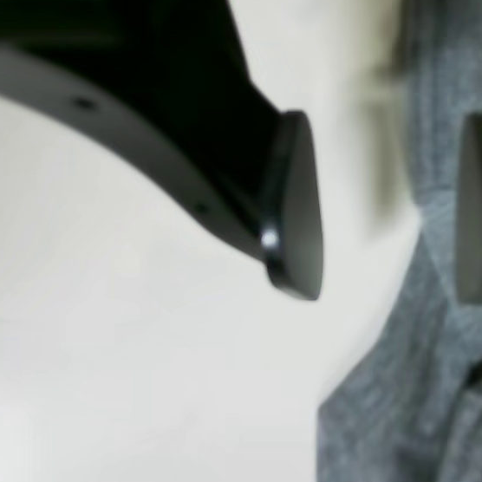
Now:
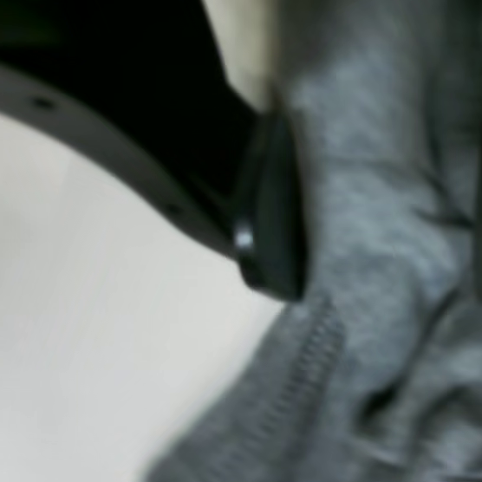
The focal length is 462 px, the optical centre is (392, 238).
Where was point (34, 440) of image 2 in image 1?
[152, 346]
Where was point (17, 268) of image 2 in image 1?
[142, 228]
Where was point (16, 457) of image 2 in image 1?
[140, 356]
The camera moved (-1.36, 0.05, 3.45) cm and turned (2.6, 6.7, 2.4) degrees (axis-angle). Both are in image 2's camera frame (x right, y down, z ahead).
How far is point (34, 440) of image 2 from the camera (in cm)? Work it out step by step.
Match in image 1: (152, 346)
Lens distortion: too large to triangulate
Depth by eye ≈ 9.9 cm
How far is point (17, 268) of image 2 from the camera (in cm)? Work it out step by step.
Match in image 1: (142, 228)
Lens distortion: too large to triangulate
Depth by eye ≈ 10.4 cm
